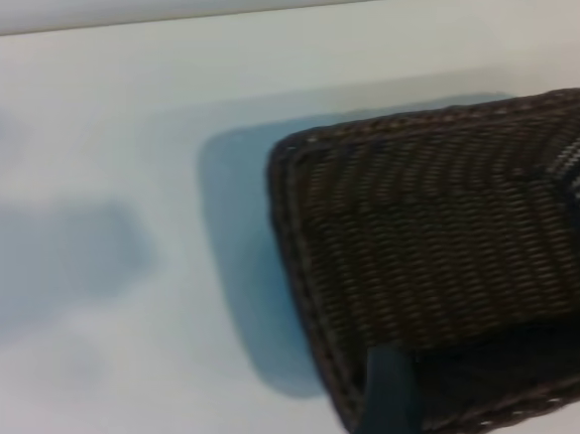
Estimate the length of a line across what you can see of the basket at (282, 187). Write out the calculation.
Real size ≈ 22.3 cm
Edge pixels: (440, 109), (488, 431)
Size in the image = √((488 - 440)² + (431 - 109)²) = 326 px
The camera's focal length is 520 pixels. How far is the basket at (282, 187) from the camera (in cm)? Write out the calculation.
Distance from the camera = focal length · real size / size in the image = 520 · 22.3 / 326 = 35.6 cm
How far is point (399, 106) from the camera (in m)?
0.495
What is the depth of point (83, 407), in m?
0.324
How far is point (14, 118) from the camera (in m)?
0.392
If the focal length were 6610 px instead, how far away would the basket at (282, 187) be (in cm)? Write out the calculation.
Distance from the camera = focal length · real size / size in the image = 6610 · 22.3 / 326 = 452.2 cm
